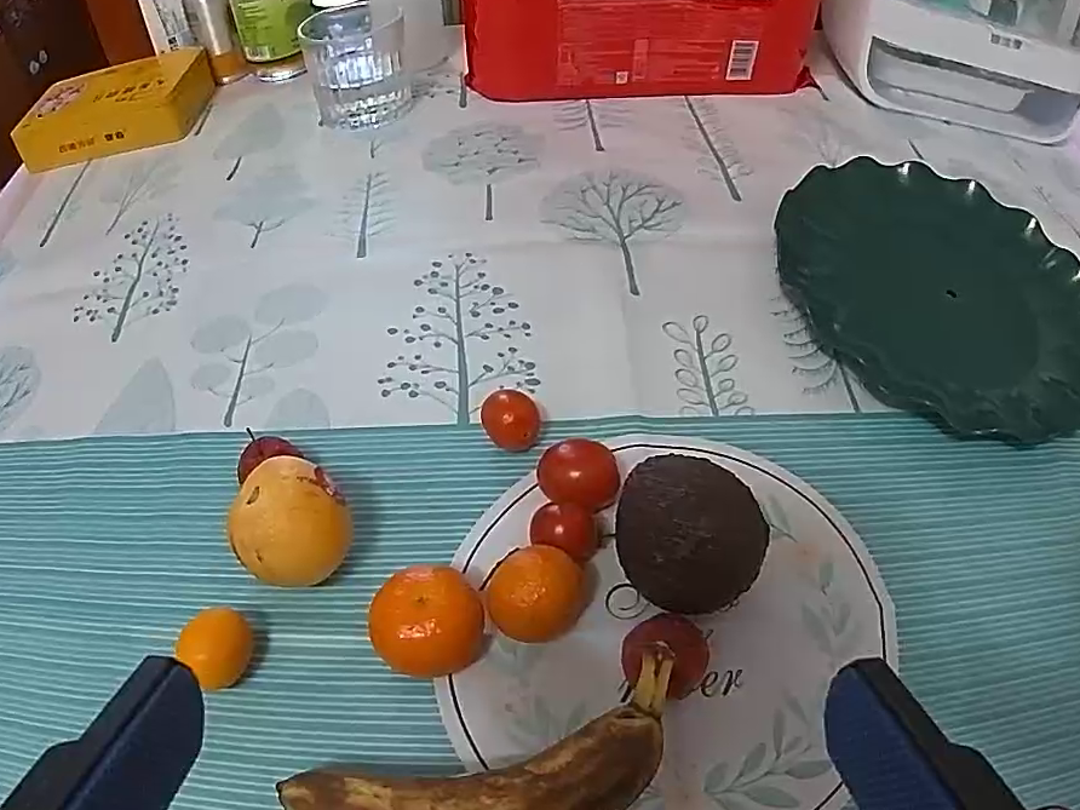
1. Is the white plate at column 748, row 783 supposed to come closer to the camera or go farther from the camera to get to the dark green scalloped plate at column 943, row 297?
Farther
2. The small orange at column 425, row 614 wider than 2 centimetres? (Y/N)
Y
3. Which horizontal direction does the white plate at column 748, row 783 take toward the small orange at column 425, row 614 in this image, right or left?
Left
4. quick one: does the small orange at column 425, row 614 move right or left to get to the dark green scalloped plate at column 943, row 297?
Right
